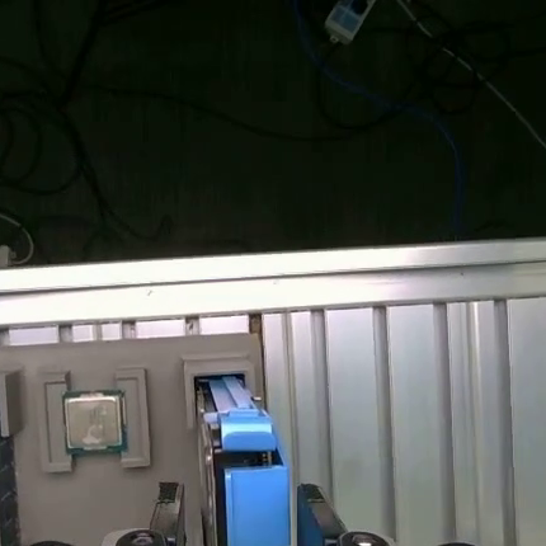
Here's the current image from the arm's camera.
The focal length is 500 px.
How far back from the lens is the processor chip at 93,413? roughly 0.296 meters
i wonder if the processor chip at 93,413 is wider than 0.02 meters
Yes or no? yes
